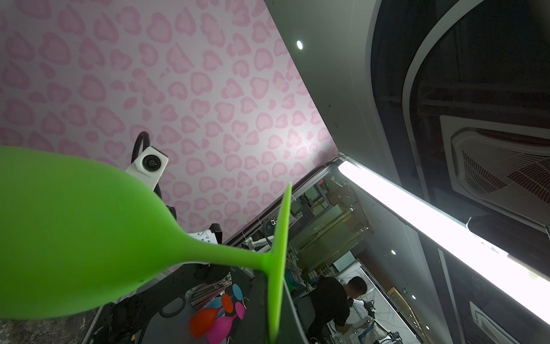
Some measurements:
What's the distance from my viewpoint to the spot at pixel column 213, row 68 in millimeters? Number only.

646

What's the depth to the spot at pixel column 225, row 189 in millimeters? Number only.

815

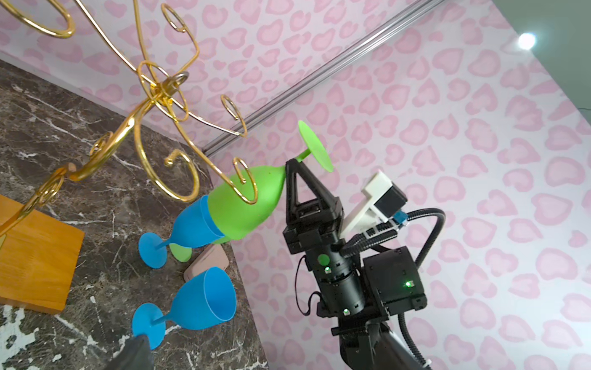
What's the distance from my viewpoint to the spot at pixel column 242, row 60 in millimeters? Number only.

746

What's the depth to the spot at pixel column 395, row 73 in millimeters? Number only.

883

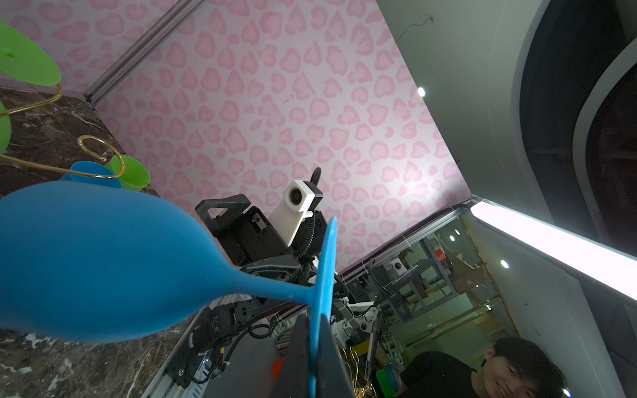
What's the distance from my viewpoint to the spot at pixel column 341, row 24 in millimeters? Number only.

713

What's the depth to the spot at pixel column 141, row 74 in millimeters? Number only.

756

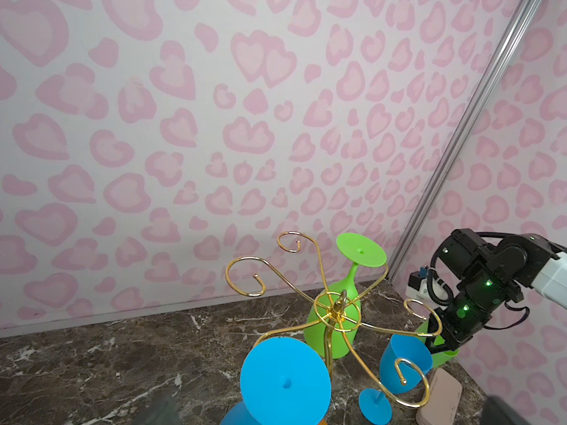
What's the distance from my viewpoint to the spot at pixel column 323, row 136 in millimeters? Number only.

693

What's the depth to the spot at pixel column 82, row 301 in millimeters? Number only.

648

